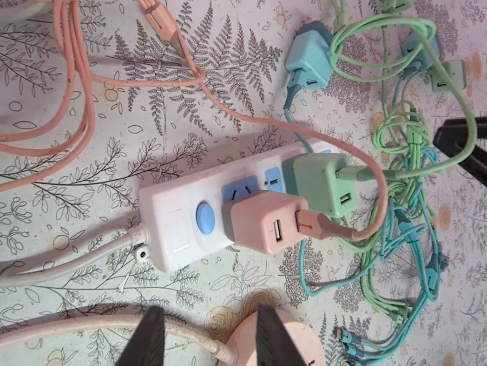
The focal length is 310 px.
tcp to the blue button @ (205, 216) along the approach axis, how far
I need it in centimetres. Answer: Roughly 10.7 cm ahead of the tips.
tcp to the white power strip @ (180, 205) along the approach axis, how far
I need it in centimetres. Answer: Roughly 10.5 cm ahead of the tips.
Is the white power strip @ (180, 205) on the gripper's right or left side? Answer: The answer is left.
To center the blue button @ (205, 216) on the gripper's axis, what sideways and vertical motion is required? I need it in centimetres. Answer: You'd move 0.3 cm to the left and 4.8 cm down.
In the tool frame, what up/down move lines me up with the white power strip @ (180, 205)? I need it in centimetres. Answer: Shift 3.8 cm down.
